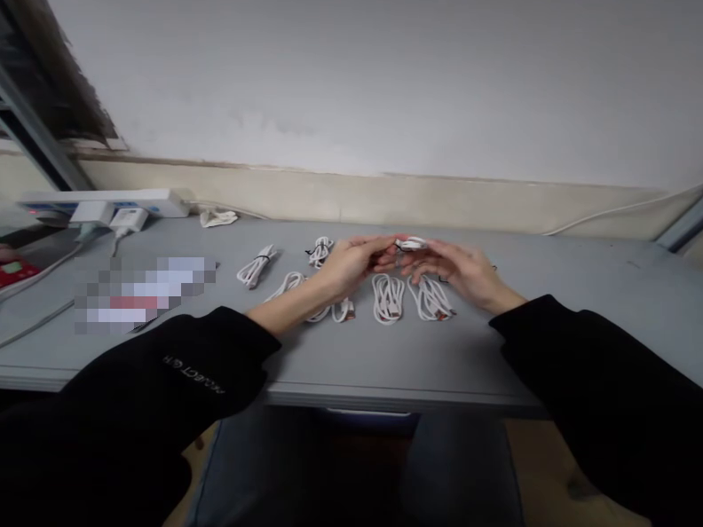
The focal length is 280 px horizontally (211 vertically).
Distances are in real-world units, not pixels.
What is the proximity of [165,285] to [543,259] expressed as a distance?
0.558 metres

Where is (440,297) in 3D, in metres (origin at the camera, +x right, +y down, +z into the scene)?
(0.113, 0.055, 0.348)

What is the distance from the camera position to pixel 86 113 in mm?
453

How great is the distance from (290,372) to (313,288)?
0.338 ft

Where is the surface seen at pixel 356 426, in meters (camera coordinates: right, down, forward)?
(0.010, 0.354, 0.479)

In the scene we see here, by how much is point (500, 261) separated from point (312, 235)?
325mm

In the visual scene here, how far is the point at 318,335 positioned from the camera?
30.6 centimetres

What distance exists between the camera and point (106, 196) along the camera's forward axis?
0.489 metres

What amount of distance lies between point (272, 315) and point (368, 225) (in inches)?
13.77

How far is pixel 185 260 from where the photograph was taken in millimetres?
395

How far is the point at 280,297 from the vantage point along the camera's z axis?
270mm

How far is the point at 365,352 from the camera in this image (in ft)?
0.935

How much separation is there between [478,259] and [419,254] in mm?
63

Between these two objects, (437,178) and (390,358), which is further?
(437,178)

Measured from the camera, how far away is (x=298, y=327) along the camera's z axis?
315 mm

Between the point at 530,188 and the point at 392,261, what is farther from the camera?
the point at 530,188

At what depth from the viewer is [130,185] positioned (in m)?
0.548

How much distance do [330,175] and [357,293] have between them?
0.958 ft

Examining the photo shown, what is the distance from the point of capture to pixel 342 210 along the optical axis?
537 mm

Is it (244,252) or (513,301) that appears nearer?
(513,301)

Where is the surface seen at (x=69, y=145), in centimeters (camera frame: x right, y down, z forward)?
(-48.7, -27.1, 50.2)
